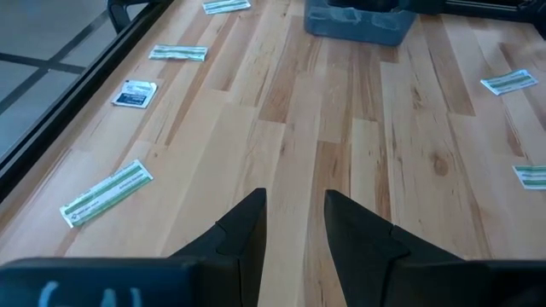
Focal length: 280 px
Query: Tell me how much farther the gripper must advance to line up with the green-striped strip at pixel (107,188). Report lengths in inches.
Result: About 7 inches.
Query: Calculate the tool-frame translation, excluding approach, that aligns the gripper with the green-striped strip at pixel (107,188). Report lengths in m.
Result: You'd move 0.20 metres to the left and 0.08 metres down.
